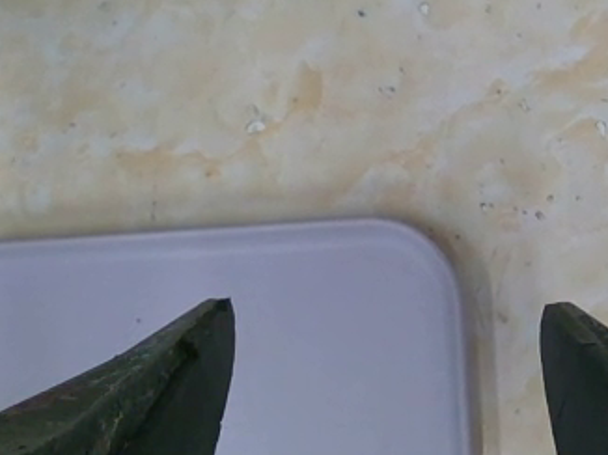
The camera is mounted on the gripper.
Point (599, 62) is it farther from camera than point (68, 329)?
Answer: No
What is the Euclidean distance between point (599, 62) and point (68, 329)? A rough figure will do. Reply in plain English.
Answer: The actual distance between point (599, 62) and point (68, 329) is close to 24 centimeters.
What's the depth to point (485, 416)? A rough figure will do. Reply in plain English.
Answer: Point (485, 416) appears at a camera distance of 26 centimeters.
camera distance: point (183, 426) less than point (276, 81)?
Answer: Yes
